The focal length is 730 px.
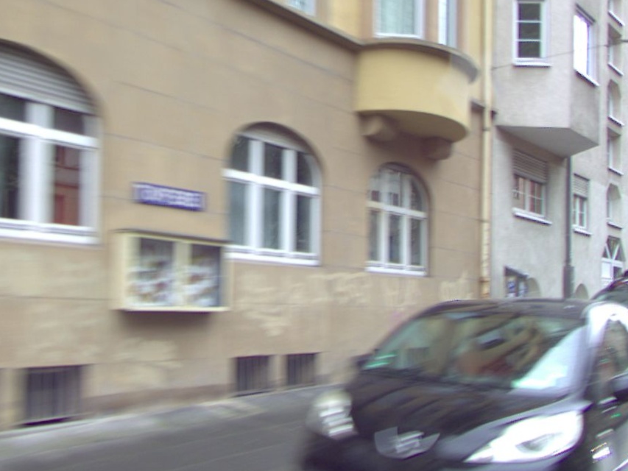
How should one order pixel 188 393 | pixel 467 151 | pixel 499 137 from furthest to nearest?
pixel 499 137 > pixel 467 151 > pixel 188 393

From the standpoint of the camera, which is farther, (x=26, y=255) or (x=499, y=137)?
(x=499, y=137)

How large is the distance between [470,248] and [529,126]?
3.17m

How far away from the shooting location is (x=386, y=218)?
1187cm

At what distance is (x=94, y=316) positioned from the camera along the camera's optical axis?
6.87m

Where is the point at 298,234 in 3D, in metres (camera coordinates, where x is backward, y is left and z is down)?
(-10.65, 0.25, -0.01)

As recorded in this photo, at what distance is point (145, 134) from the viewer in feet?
24.9

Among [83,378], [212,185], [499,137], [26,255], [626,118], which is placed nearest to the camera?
[26,255]

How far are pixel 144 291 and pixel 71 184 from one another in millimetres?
1326

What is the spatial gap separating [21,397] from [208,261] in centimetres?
263

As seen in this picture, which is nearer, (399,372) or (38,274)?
(399,372)

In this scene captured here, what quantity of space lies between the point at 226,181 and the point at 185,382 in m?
2.67

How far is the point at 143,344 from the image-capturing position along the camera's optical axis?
24.2 feet

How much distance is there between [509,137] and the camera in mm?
15511

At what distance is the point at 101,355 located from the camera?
6.93 metres

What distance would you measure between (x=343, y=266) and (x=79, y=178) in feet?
14.2

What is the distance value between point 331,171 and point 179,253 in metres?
3.34

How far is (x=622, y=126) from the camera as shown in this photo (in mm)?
21917

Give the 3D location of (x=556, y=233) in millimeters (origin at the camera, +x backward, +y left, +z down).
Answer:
(-17550, -5189, 0)

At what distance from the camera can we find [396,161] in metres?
12.2

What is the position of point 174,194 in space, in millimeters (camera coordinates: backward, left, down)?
(-7842, 1504, -432)

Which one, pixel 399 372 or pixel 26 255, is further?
pixel 26 255

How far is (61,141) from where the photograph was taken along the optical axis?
6848 mm
